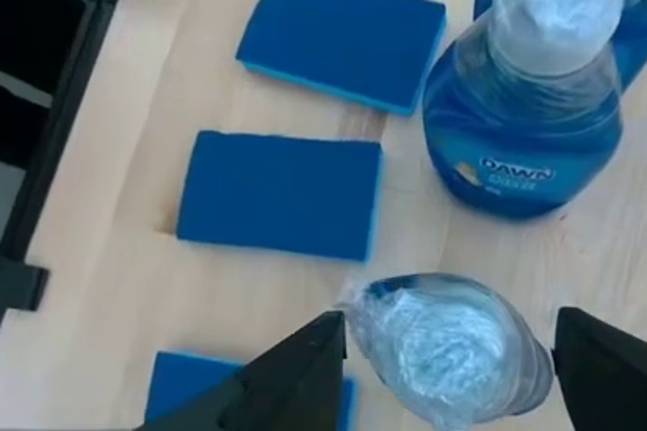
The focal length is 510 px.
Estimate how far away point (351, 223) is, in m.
0.257
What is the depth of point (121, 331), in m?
0.273
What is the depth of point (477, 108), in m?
0.155
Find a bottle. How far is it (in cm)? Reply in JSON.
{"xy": [522, 99], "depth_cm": 13.7}
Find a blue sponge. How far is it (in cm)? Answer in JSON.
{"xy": [281, 191], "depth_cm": 26.2}
